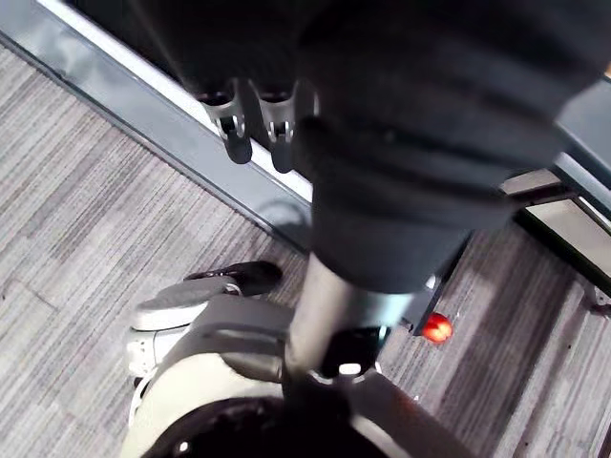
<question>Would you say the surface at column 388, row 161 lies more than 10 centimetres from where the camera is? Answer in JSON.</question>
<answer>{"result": false}</answer>
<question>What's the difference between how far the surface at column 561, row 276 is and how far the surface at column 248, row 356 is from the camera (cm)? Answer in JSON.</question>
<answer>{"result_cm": 56.2}</answer>
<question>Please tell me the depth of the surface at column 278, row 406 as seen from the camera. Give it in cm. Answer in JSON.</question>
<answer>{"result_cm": 11.6}</answer>
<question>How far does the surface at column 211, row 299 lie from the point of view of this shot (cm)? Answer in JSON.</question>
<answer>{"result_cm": 26.0}</answer>
